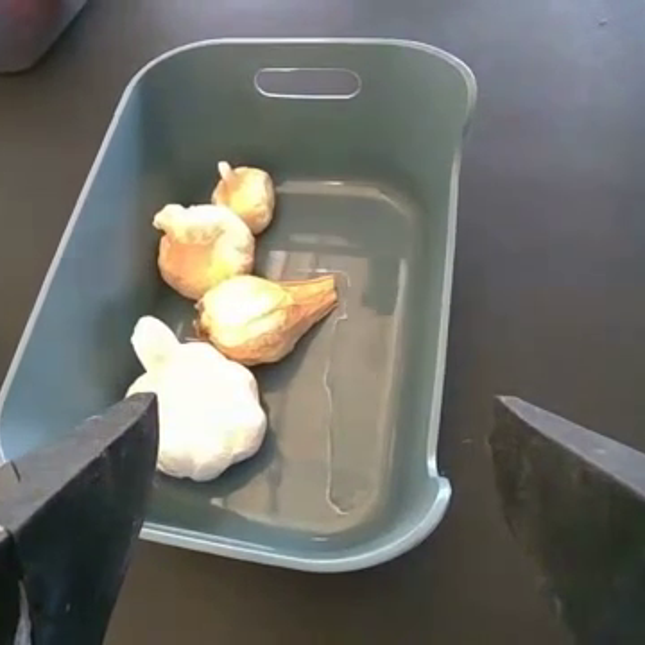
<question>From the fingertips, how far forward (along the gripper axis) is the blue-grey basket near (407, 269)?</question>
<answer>~6.8 inches</answer>
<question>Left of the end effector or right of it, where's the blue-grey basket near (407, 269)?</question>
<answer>right</answer>
